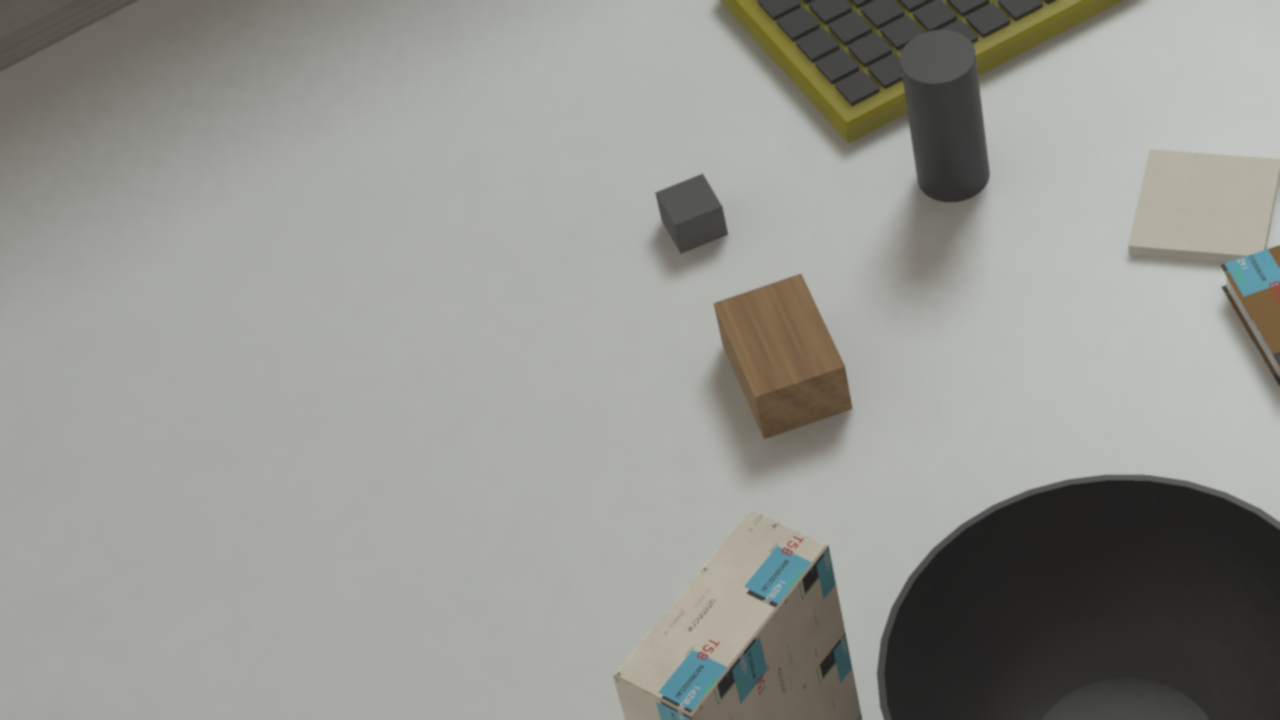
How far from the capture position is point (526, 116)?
1732 millimetres

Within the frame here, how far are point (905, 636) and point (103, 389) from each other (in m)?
0.451

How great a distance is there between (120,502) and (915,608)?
40.5cm

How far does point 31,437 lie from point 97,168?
0.580 ft

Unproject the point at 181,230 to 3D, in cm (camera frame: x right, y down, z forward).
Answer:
(-22.9, -6.5, 171.8)

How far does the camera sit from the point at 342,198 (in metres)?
1.715

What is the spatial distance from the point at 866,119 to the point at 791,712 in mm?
415

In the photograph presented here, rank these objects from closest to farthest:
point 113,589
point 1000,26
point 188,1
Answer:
point 113,589
point 1000,26
point 188,1

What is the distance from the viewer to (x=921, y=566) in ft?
4.658

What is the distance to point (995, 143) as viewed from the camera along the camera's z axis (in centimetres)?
166.8

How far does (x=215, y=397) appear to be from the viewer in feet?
5.384

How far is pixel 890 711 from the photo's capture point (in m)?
1.379

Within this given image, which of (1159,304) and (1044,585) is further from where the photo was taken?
(1159,304)

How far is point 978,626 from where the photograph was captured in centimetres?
144.4

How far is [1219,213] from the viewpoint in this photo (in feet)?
5.272

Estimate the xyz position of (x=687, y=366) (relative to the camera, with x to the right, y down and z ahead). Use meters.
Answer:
(0.022, 0.003, 1.606)

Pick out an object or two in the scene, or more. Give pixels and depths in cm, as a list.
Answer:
- tile (1204,206): 161.1 cm
- cylinder (945,115): 160.2 cm

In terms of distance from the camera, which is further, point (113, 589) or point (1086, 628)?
point (113, 589)
